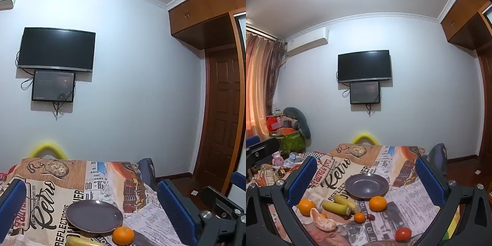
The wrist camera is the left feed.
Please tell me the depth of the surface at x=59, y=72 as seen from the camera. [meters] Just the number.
1.33
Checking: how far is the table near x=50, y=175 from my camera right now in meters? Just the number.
0.65
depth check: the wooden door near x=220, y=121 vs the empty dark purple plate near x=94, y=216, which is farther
wooden door
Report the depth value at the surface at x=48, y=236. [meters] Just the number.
0.33
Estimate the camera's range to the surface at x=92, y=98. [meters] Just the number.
1.57
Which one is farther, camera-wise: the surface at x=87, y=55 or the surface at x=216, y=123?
surface at x=216, y=123
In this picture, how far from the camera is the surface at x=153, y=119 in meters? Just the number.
1.90
